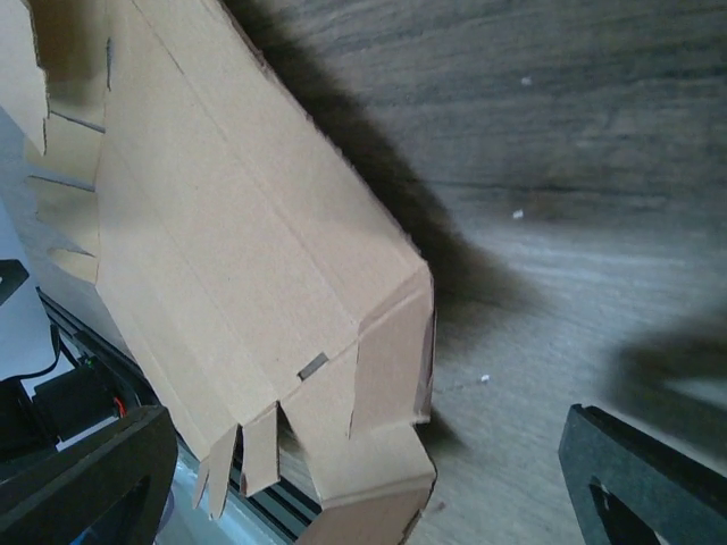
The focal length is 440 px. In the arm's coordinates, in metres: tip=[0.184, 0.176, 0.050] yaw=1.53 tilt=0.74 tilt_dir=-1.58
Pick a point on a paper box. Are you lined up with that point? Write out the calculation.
Paper box: at (228, 261)
Spot straight below the gripper: (472, 345)
Gap right in the image ≈ -0.123 m
Gap up in the image ≈ -0.012 m, ignoring height (the point only appears above the landing spot because of the viewpoint)
Image right, in the arm's axes = (cos(yaw), sin(yaw)) = (cos(1.53), sin(1.53)) = (0.041, 0.999)
Image up, in the arm's axes = (-sin(yaw), cos(yaw)) = (-0.999, 0.041)
Move = gap right · image right + gap up · image up = -0.123 · (0.041, 0.999) + (-0.012) · (-0.999, 0.041) = (0.007, -0.123) m
New position = tip + move = (0.184, 0.176) + (0.007, -0.123) = (0.191, 0.053) m
Length of the move = √(0.007² + (-0.123)²) = 0.123 m
Lined up (within 0.02 m)? 0.123 ≥ 0.02, so no
